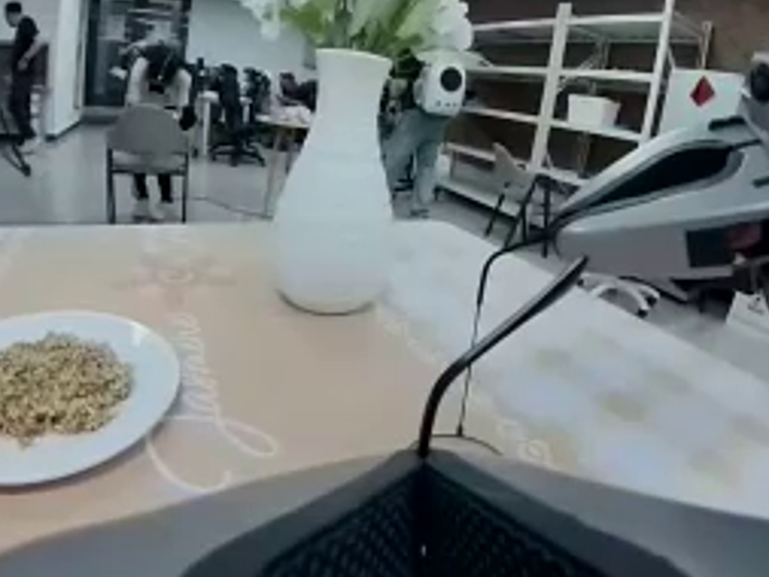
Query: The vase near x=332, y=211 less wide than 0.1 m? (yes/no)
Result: Yes
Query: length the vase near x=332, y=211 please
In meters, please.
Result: About 0.198 m
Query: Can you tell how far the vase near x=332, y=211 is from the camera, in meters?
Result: About 0.334 m
